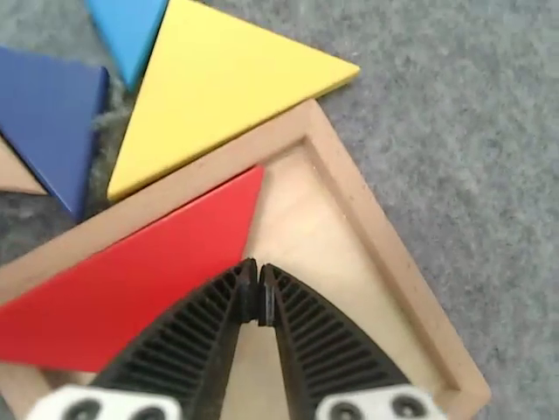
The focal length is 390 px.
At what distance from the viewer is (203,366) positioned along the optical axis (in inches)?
3.28

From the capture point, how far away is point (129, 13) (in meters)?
0.126

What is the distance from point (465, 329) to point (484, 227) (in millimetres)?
41

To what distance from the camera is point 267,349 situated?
0.421 feet

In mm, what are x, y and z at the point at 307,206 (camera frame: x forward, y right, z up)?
(138, 7, 1)

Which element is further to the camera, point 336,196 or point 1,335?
point 336,196

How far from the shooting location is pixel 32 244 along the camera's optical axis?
0.117m

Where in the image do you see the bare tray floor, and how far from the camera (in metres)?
(306, 220), 0.137 metres

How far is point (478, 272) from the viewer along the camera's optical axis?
0.507 ft

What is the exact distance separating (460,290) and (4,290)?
150 millimetres

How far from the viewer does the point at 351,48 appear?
0.503 feet

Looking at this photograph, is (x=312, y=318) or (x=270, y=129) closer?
(x=312, y=318)

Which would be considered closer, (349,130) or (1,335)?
(1,335)

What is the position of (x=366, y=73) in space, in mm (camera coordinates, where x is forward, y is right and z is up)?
(154, 30, 53)

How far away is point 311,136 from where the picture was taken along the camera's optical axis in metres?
0.134

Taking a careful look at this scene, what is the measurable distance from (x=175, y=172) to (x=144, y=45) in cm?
4.2

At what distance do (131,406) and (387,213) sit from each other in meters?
0.108

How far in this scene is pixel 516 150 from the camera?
0.550ft
